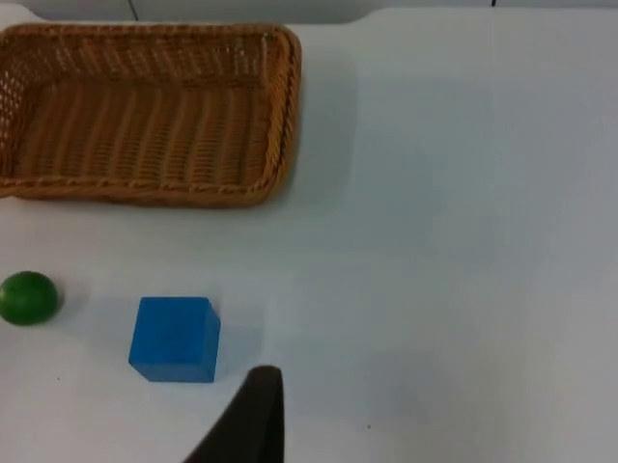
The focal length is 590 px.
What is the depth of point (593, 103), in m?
0.54
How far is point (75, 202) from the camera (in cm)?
53.2
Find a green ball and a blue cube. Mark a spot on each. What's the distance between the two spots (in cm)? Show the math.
Green ball: pixel (26, 298), depth: about 44.4 cm
Blue cube: pixel (175, 339), depth: about 40.3 cm
Difference across the image: about 12.2 cm
Depth difference = 44.4 - 40.3 = 4.1 cm
Distance = sqrt(difference across the image^2 + depth difference^2) = sqrt(12.2^2 + 4.1^2) = 12.9 cm
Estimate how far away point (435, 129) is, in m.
0.54
